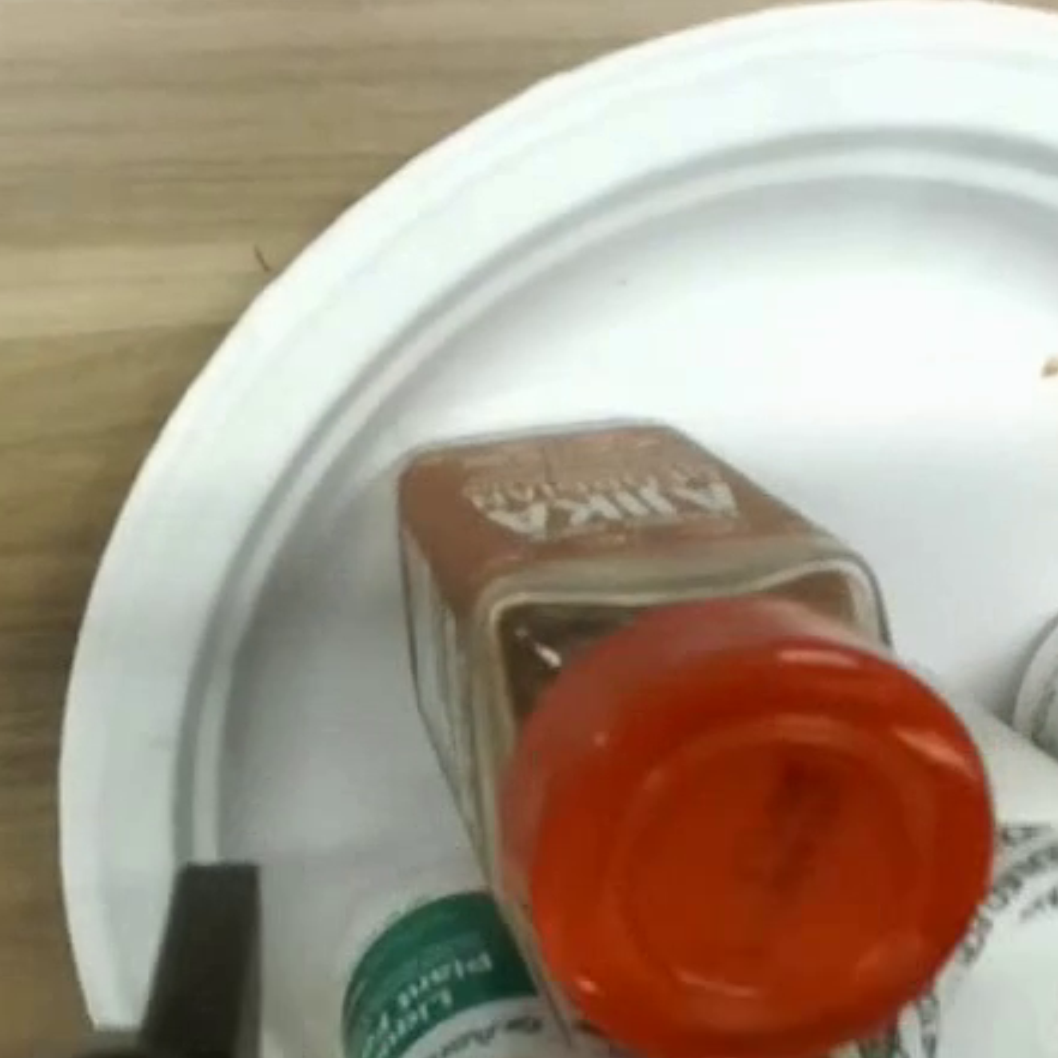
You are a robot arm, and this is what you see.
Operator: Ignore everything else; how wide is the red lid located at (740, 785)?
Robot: 4.4 cm
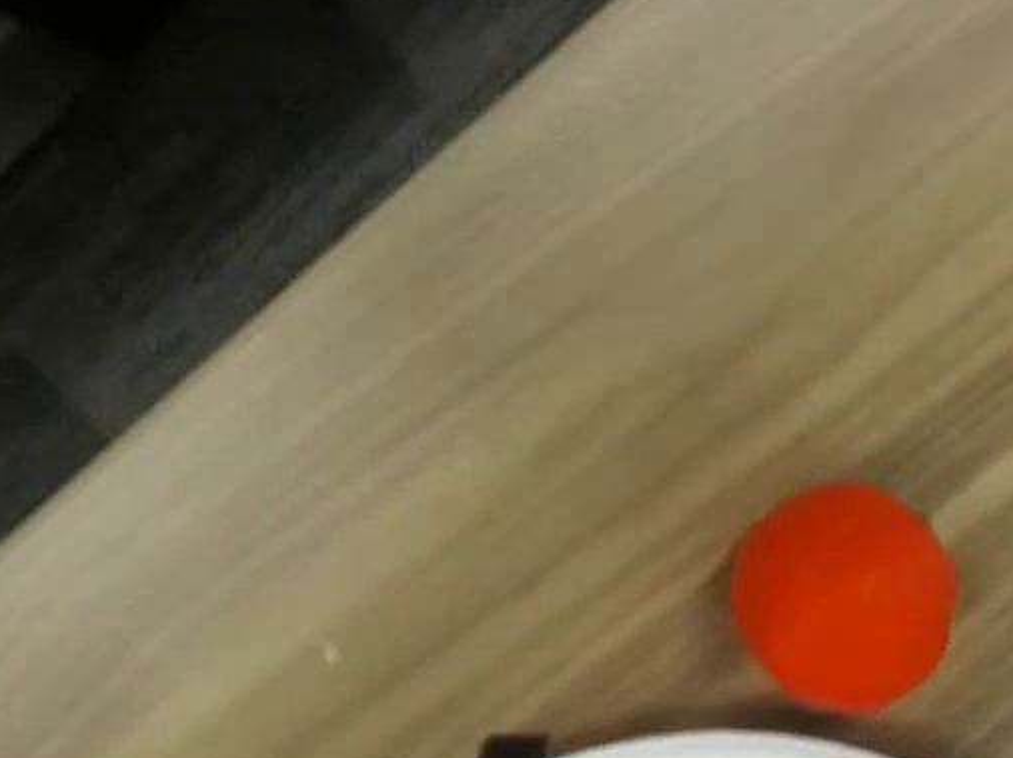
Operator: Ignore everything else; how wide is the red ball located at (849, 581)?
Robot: 4.2 cm
